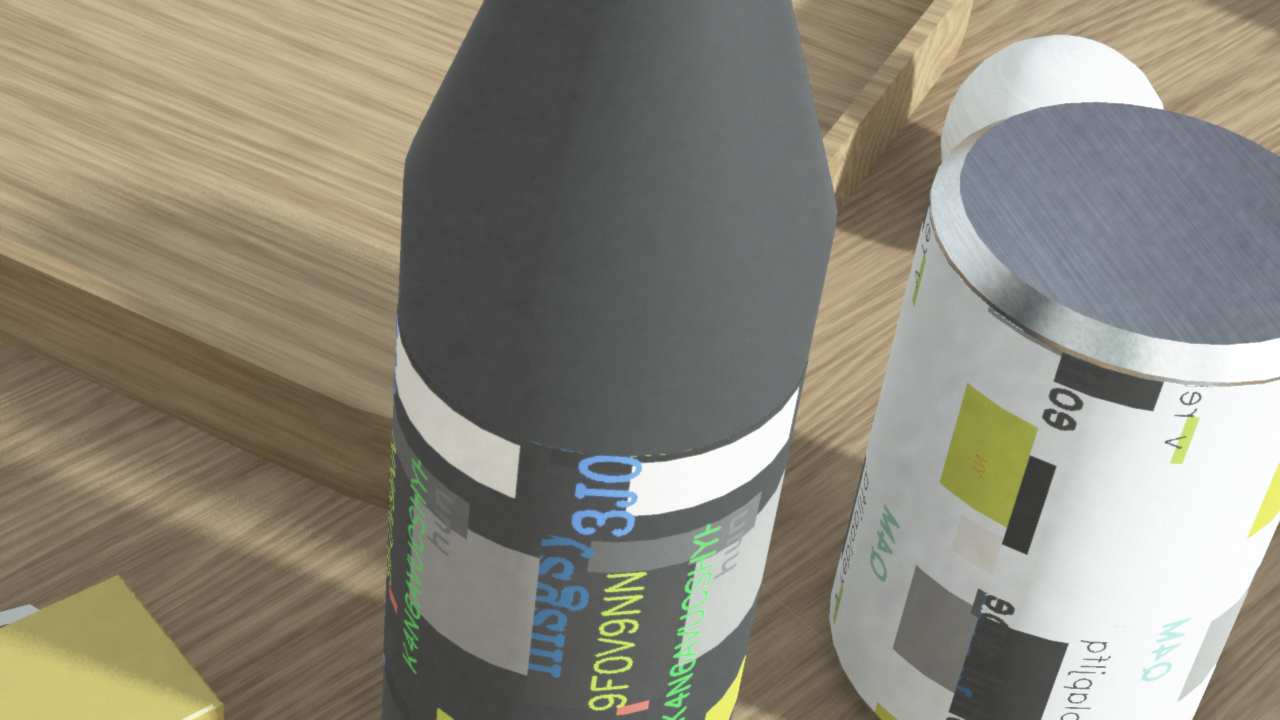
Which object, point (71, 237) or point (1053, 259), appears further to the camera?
point (71, 237)

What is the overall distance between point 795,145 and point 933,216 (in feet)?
0.264

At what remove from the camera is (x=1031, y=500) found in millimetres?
342

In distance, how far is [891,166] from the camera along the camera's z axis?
540 mm

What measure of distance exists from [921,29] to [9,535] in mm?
268

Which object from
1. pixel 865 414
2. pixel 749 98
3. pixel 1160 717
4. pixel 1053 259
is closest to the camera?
pixel 749 98

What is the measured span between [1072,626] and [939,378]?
0.050 meters

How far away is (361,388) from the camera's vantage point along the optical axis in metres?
0.450

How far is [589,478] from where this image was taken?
28.2 cm

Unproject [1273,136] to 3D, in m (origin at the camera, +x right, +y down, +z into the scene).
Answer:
(0.174, -0.061, 0.571)

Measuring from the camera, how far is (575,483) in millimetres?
283

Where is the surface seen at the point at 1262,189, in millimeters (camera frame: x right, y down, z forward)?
(106, -29, 353)

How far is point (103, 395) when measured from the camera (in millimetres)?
444

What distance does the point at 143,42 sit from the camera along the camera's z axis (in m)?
0.541

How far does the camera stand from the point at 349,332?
0.463 metres

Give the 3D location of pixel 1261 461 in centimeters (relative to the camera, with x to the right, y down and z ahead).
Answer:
(10.0, 1.6, 33.6)

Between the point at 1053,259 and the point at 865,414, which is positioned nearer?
the point at 1053,259

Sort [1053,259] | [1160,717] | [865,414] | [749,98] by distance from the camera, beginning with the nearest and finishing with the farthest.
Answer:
[749,98] → [1053,259] → [1160,717] → [865,414]

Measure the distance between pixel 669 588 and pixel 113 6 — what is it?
1.039 feet

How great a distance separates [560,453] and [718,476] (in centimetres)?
2.4

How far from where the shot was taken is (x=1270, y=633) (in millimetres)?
428

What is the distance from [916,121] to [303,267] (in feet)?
0.577
